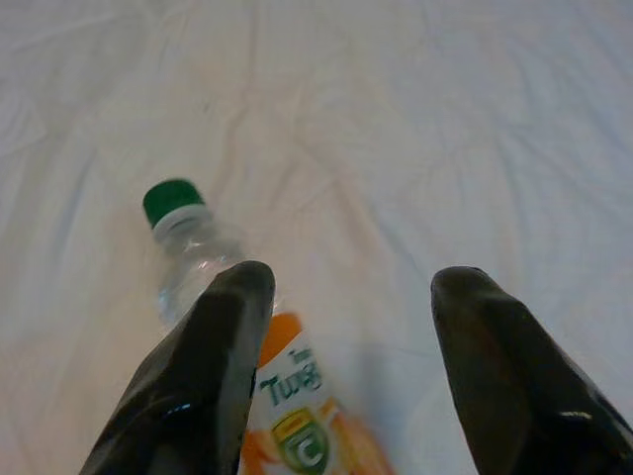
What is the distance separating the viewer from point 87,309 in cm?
22.6

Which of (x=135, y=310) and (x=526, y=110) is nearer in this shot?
(x=135, y=310)

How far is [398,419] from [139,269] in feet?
0.557

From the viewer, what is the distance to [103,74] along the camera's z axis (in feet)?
1.029

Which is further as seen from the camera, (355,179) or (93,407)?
(355,179)

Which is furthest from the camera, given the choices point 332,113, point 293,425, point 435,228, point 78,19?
point 78,19

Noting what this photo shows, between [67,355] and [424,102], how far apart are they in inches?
11.50

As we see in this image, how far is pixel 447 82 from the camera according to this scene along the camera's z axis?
319 mm

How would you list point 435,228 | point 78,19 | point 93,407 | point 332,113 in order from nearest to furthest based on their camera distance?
point 93,407, point 435,228, point 332,113, point 78,19

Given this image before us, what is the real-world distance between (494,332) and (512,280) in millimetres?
194

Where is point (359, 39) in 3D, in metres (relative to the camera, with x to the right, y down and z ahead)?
(0.032, -0.172, 0.340)

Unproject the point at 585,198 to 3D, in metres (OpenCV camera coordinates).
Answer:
(0.181, -0.028, 0.272)

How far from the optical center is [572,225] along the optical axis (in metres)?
0.262

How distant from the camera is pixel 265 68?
1.051 feet

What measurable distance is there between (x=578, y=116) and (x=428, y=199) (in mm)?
150

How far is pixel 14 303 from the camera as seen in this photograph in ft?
0.744

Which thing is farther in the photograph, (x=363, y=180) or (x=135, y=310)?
(x=363, y=180)

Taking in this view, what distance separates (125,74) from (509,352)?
0.346 meters

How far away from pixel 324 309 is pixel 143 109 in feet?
0.673

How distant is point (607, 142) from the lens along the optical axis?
29.5cm

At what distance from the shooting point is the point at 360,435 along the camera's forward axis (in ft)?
0.581

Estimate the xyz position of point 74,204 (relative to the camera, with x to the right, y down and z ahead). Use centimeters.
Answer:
(-16.2, -2.2, 25.7)

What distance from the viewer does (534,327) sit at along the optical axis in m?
0.070
